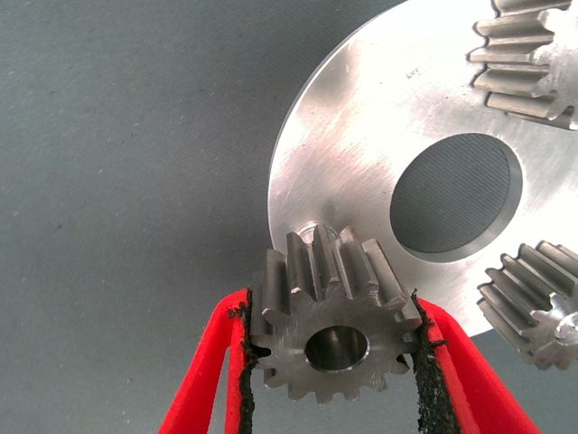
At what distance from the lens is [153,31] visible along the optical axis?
0.344 feet

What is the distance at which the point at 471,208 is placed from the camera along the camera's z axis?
13.7 centimetres

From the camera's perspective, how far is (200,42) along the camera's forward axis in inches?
4.23

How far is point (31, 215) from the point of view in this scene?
124 millimetres

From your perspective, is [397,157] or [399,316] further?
[397,157]

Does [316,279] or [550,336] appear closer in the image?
[316,279]

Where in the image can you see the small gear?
[336,330]

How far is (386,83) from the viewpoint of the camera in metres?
0.107

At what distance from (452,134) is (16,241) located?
159 millimetres

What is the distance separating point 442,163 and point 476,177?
1.6 centimetres

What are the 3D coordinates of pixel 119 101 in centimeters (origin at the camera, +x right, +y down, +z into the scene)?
(-5.6, -3.8, 11.2)

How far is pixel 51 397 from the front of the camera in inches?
6.35

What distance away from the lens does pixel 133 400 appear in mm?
168

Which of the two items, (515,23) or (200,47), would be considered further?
(200,47)

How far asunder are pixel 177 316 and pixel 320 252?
8.9cm

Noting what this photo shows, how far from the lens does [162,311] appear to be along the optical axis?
14.7cm

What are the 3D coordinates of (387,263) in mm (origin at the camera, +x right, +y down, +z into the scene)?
(23, 11, 89)

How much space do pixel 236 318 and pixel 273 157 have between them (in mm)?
51
